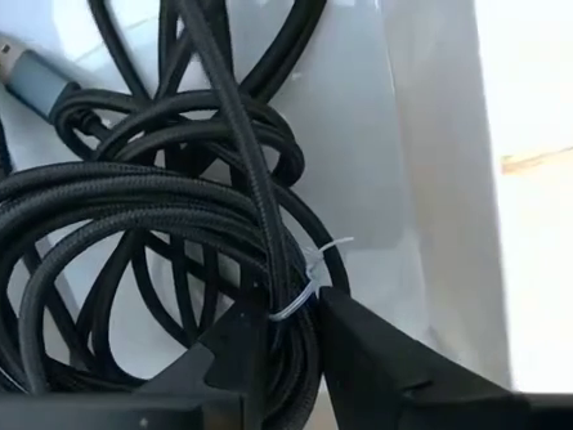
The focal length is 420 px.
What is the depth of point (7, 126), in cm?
14.6
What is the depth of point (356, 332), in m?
0.075
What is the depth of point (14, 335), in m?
0.106
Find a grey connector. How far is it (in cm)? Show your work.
Pixel: (35, 81)
Endpoints: (11, 92), (39, 55)
Apparent size = sqrt((39 - 11)**2 + (92 - 55)**2) = 46 px
Actual size ~ 1.6 cm
Distance from the camera = focal length * actual size / apparent size = 420 * 1.6 / 46 = 14.6 cm
